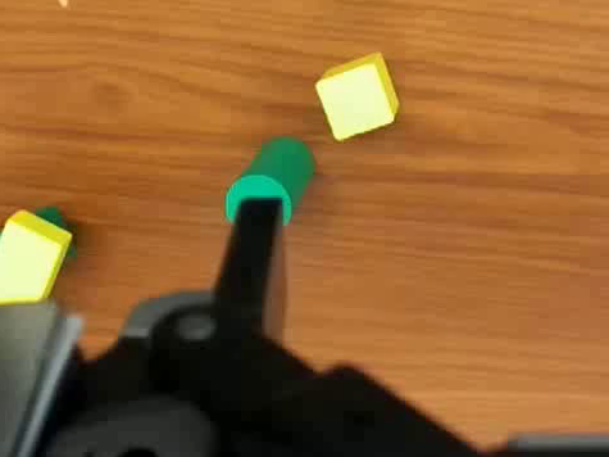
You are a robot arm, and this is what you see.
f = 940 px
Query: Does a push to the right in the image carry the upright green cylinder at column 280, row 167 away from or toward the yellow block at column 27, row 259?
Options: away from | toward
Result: away from
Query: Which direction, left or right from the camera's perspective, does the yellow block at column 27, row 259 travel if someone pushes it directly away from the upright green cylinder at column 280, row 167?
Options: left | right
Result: left
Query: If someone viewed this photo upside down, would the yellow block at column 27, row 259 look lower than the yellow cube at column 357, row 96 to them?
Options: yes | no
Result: no
